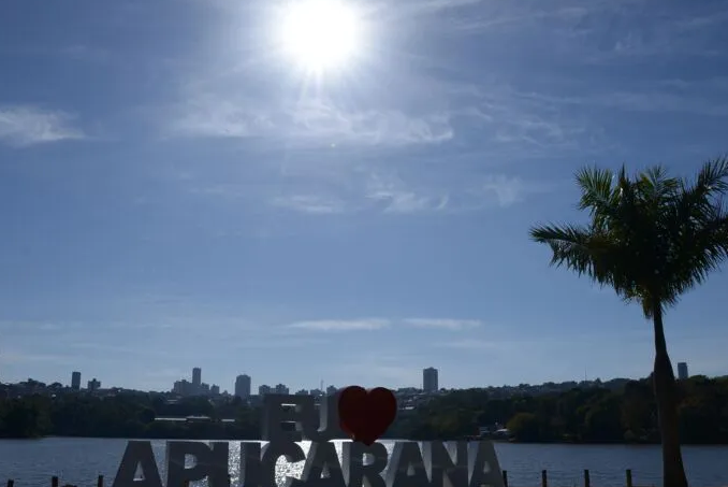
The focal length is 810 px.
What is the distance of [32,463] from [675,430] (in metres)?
69.6

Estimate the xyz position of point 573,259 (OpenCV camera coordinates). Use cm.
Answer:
(622, 48, 2420)

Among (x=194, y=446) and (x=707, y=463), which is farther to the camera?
(x=707, y=463)

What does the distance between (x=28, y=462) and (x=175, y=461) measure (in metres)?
66.8

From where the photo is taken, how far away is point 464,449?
24.1 meters

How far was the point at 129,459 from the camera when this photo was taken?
66.3 ft

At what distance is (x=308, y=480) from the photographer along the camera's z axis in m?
21.5

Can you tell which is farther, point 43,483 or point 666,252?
point 43,483

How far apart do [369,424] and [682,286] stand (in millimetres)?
9926

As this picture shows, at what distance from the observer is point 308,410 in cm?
2289

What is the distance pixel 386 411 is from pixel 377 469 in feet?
5.36

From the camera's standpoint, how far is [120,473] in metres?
20.1

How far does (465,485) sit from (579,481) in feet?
87.3

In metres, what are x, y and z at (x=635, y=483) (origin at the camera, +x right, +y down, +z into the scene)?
(15.40, 13.61, 46.31)

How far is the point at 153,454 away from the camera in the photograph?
20.5 metres

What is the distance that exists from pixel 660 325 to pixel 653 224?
9.60 feet

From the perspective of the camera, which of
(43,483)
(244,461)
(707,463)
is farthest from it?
(707,463)

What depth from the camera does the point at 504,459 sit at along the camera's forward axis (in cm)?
7757

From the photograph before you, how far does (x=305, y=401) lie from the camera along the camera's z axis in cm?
2297

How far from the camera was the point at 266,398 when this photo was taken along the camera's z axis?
74.6 feet

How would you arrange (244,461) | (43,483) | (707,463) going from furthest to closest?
(707,463) > (43,483) > (244,461)

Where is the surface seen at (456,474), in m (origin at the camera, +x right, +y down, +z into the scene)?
(2.69, 6.70, 23.57)

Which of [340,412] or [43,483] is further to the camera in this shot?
[43,483]
